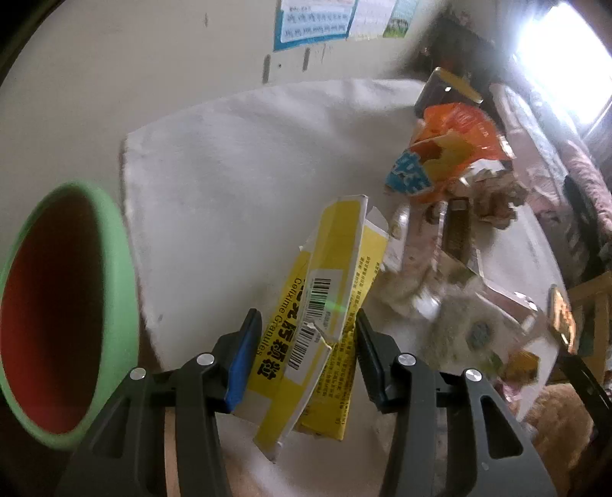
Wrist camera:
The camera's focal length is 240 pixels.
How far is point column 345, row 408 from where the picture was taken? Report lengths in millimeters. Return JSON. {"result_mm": 81}
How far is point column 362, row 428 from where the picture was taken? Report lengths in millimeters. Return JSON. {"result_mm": 130}
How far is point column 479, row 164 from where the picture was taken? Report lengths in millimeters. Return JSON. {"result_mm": 268}
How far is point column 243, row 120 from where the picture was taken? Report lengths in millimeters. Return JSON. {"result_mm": 216}
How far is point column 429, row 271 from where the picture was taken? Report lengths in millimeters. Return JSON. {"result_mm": 150}
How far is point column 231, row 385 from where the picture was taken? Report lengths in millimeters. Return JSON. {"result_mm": 68}
